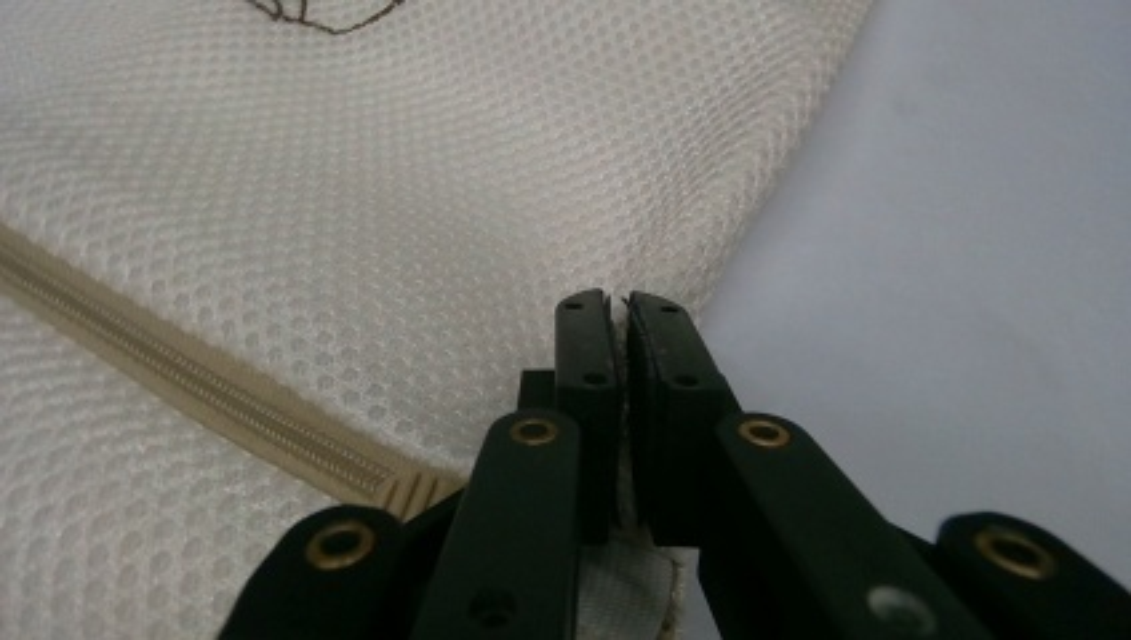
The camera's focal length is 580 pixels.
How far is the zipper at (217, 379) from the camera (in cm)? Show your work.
Physical size ≈ 1.2 cm
Edges: (197, 417), (231, 356)
Size in the image = sqrt((231 - 197)^2 + (417 - 356)^2) = 70 px
Distance from the camera = focal length * physical size / size in the image = 580 * 1.2 / 70 = 9.9 cm
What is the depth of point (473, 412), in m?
0.10
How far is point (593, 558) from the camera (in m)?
0.08
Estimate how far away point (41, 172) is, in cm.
12.8
